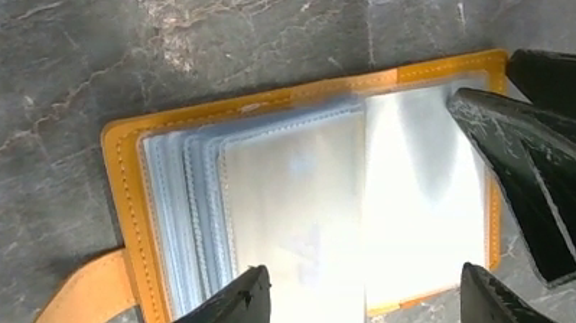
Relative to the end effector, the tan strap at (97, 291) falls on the left.
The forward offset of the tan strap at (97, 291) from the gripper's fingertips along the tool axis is 0.011 m.
